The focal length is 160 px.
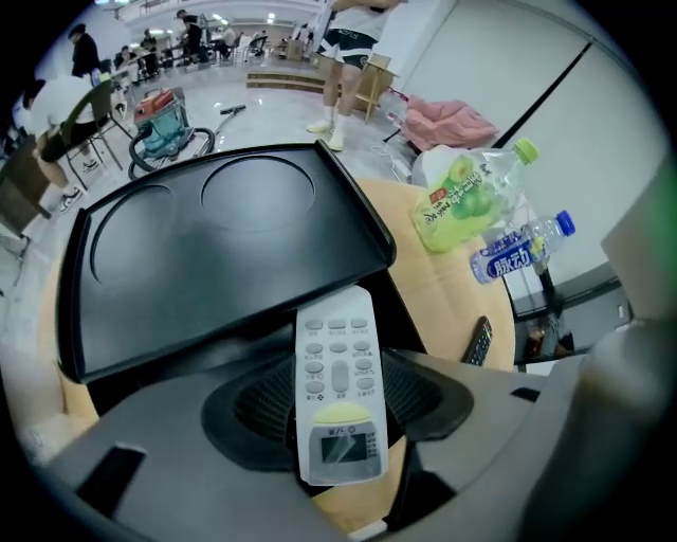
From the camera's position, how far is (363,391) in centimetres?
7.4

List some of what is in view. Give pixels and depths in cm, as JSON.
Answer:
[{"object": "white remote control", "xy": [339, 397], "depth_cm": 7.2}]

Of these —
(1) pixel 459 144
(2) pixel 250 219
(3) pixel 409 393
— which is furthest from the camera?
(1) pixel 459 144

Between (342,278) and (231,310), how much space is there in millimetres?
64

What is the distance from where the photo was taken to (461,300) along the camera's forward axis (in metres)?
0.23

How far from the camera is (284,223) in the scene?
0.10 metres

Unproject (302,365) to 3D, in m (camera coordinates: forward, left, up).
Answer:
(0.080, 0.019, -0.052)

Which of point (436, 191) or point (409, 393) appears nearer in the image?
point (409, 393)

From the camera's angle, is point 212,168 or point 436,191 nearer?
point 212,168

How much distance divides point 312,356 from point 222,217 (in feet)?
0.33

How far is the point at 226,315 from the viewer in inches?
2.78

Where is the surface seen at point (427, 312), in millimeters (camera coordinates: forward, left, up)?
(198, -125, -55)

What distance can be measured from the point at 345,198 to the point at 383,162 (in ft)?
4.90

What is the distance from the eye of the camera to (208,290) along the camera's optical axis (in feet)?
0.23

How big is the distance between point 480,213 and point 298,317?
0.23m

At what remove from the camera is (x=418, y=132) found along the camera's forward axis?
1054 millimetres

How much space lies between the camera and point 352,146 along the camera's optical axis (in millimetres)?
1179

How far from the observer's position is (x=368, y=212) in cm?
10.9
